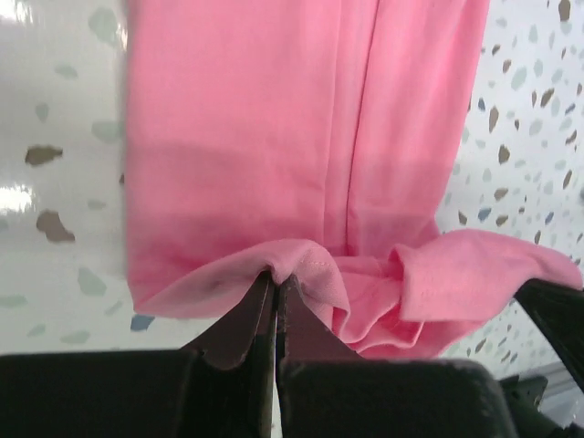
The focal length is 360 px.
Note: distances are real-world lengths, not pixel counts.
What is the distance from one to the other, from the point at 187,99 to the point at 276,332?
5.50 inches

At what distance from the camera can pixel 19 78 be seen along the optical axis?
152 mm

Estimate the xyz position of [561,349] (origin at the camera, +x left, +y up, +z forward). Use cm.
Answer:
(-13.1, -6.3, 17.5)

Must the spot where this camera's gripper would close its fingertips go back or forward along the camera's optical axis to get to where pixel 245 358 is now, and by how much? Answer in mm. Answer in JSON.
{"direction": "back", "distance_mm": 82}

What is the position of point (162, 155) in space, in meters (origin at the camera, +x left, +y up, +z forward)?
(0.070, 0.035, 0.185)

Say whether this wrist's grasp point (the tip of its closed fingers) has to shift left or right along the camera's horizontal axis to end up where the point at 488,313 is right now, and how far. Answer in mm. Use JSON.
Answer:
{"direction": "right", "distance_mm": 105}

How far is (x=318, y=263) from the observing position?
146mm

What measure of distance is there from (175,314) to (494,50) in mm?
301

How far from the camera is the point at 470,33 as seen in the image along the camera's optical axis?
24.8 cm

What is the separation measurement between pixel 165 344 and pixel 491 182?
305 mm

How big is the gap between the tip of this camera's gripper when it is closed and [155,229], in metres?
0.086

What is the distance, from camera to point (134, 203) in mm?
187

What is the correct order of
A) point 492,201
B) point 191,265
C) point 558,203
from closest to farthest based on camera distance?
point 191,265, point 492,201, point 558,203

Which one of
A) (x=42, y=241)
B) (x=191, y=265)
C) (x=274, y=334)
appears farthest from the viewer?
(x=191, y=265)

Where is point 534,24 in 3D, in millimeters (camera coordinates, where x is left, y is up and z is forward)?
(-194, 162, 288)

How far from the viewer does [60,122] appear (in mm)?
163

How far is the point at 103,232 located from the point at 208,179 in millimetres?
61

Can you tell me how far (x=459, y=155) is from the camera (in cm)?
29.5

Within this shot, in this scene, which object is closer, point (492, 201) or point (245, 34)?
point (245, 34)

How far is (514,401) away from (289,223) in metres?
0.441

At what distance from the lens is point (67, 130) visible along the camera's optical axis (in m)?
0.165

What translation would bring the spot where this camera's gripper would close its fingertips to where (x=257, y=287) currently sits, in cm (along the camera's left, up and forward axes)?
(0.6, 0.2, -2.6)

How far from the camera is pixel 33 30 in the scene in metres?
0.149

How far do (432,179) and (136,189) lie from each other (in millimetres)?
210

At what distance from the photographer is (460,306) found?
176mm

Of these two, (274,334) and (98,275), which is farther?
(98,275)

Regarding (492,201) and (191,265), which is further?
(492,201)
